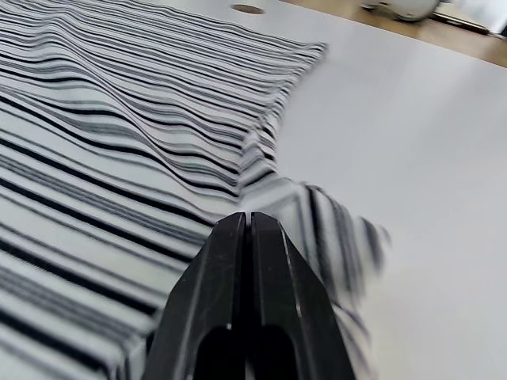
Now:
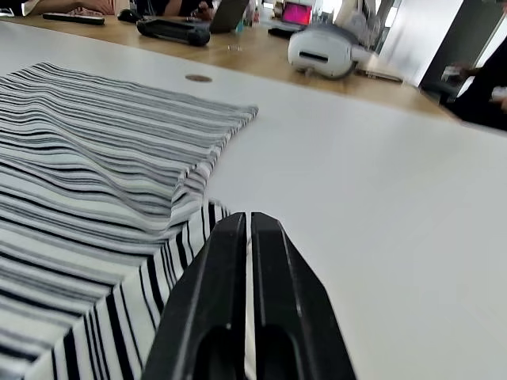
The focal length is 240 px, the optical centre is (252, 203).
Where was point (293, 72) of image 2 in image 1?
[358, 8]
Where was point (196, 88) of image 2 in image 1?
[244, 19]
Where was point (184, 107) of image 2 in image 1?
[232, 39]
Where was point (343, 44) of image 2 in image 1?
out of view
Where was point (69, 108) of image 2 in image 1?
[91, 34]
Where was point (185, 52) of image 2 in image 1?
out of view
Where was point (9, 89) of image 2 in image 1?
[22, 8]
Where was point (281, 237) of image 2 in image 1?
on the gripper
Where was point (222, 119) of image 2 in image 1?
[281, 58]
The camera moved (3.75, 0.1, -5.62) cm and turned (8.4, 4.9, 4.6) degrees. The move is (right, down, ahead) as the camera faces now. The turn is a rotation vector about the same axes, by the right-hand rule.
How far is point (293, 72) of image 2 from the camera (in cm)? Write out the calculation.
In image 1: (358, 8)
Lens distortion: small
With the camera's turn undone = (358, 8) rotated by (-8.4, -4.9, -4.6) degrees = (313, 59)
Parallax in x = 313 - 293 = 20 px
Pixels from centre = 313 - 252 = 61 px
Depth = (focal length × move right - pixels from centre × move ahead) / parallax = (240 × 3.75 - 61 × (-5.62)) / 20 = (900 - (-342.82)) / 20 = 1242.82 / 20 = 62.1 cm
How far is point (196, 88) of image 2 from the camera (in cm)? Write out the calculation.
In image 1: (244, 19)
Lens distortion: small
With the camera's turn undone = (244, 19) rotated by (-8.4, -4.9, -4.6) degrees = (213, 70)
Parallax in y = 70 - 88 = -18 px
Pixels from centre = 70 - 203 = -133 px
Depth = (focal length × move down - pixels from centre × move ahead) / parallax = (240 × 0.1 - (-133) × (-5.62)) / (-18) = (24 - 747.46) / (-18) = -723.46 / (-18) = 40.2 cm
